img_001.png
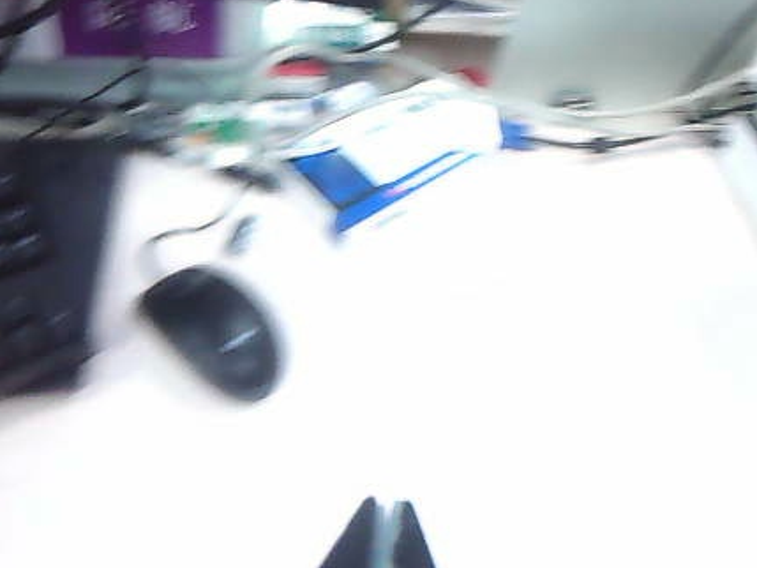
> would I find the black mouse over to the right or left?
left
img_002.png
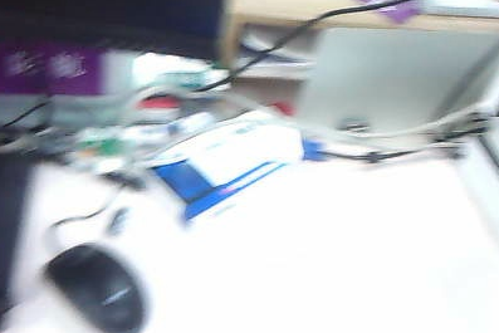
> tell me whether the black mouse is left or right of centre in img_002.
left
